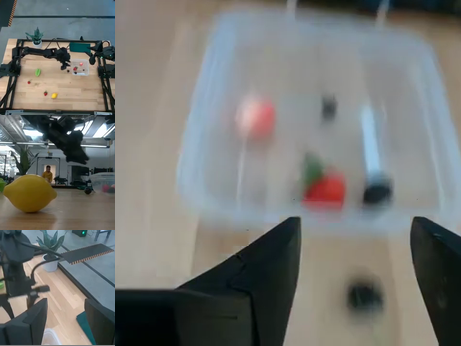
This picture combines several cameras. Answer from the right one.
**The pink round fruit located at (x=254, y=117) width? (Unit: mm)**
approximately 29 mm

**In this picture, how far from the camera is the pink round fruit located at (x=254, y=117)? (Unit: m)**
approximately 0.238 m

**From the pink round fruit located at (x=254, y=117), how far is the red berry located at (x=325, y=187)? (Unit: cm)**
approximately 7.8 cm

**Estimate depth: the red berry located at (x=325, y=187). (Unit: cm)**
approximately 22.0 cm

